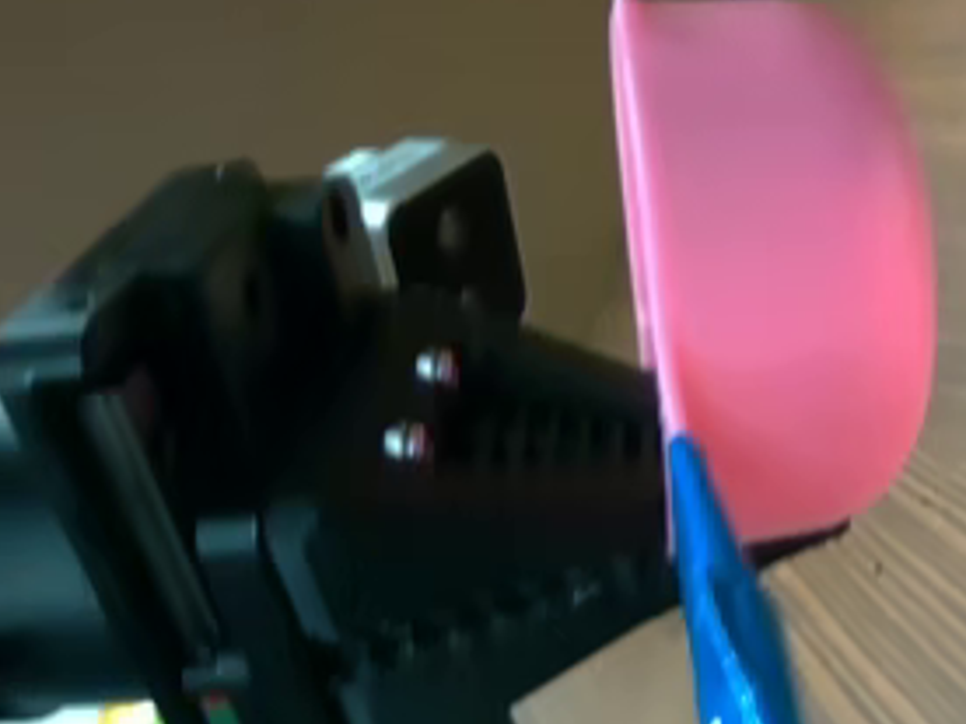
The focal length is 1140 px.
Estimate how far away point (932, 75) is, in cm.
53.0
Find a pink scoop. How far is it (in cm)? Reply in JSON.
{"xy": [778, 197], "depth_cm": 12.2}
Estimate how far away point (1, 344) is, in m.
0.139
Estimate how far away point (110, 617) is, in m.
0.155
